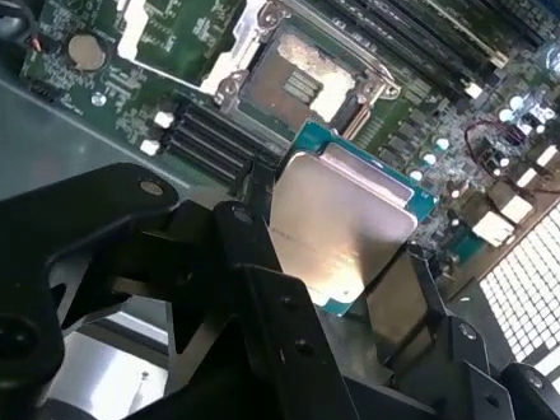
Of the cpu near x=334, y=227 and the spot at x=5, y=77, the one sitting further away is the spot at x=5, y=77.
Of the spot at x=70, y=283 and the spot at x=530, y=322, the one sitting further away is the spot at x=530, y=322.
Of the spot at x=446, y=141 and the spot at x=360, y=200, the one sitting further away is the spot at x=446, y=141.
